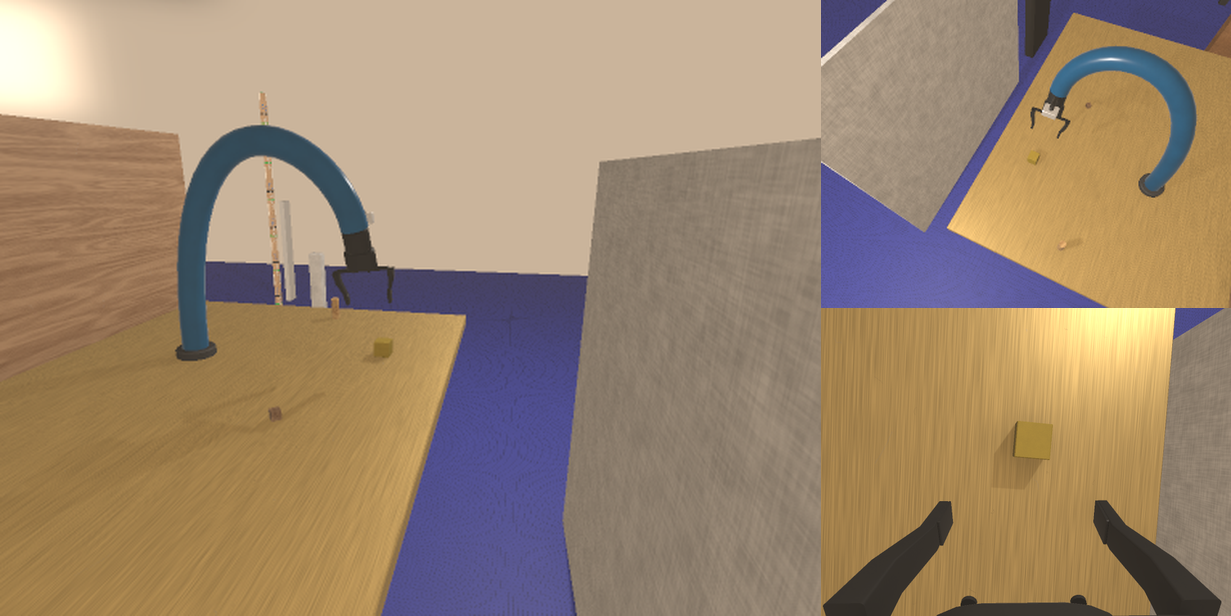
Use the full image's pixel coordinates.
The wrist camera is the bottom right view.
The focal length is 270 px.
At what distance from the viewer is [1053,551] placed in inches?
12.58

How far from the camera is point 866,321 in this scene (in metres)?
0.285

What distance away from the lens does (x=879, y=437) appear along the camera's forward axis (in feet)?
0.960

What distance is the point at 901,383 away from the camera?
292 millimetres

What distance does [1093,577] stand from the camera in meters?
0.326

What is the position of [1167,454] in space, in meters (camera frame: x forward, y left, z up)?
(0.866, -0.458, 0.026)

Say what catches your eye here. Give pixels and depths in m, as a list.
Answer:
- cube (1032, 440): 0.273 m

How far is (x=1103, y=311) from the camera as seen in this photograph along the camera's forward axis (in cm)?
31.1

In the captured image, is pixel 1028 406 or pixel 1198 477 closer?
pixel 1028 406

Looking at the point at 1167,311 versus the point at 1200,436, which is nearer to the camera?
the point at 1167,311

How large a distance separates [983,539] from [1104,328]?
0.924 ft

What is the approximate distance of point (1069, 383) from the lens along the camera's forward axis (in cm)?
31.1

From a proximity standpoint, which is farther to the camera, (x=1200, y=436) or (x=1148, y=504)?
(x=1200, y=436)

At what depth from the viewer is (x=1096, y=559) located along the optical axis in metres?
0.326

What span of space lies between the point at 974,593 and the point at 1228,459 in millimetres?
652

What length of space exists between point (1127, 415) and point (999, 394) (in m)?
0.154

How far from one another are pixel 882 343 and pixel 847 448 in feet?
0.390

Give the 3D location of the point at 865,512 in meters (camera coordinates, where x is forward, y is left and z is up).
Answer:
(0.295, 0.176, -0.055)
